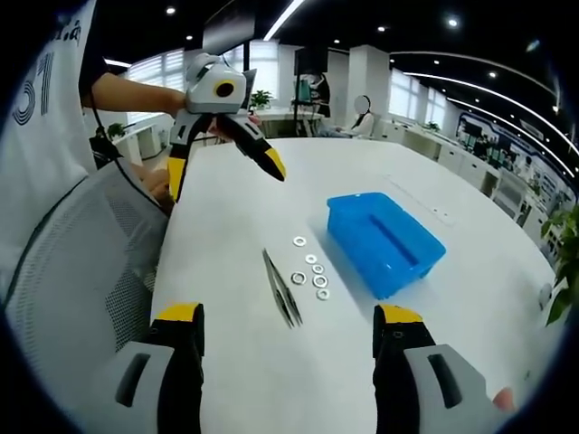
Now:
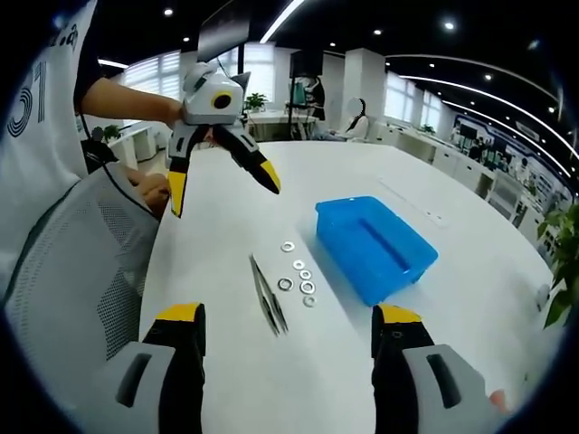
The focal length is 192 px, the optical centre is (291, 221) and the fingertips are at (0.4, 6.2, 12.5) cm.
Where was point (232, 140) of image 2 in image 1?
[236, 129]
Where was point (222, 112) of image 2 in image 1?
[225, 101]
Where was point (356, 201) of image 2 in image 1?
[365, 197]
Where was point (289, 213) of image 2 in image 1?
[300, 209]
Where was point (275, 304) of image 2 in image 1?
[289, 297]
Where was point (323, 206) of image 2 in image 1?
[334, 202]
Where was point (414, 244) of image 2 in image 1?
[423, 240]
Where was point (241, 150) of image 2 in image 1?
[245, 138]
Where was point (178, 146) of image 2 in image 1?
[180, 133]
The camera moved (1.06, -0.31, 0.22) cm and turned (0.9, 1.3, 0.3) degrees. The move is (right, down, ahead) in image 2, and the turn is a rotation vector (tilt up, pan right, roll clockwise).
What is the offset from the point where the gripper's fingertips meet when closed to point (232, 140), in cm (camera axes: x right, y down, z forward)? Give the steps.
Match in image 1: (236, 129)
Lens distortion: too large to triangulate
Depth ≈ 24.5 cm
Right of the camera ≈ -8.4 cm
Down from the camera ≈ -11.4 cm
Offset = (right, down, depth) - fingertips = (-8.4, -11.4, 24.5) - (0.4, 6.2, 12.5) = (-8.8, -17.6, 12.0) cm
Between the fingers? no
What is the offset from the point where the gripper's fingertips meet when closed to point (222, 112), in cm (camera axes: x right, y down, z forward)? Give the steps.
Match in image 1: (225, 101)
Lens distortion: too large to triangulate
Depth ≈ 20.9 cm
Right of the camera ≈ -9.0 cm
Down from the camera ≈ -14.2 cm
Offset = (right, down, depth) - fingertips = (-9.0, -14.2, 20.9) - (0.4, 6.2, 12.5) = (-9.4, -20.4, 8.4) cm
Between the fingers? no
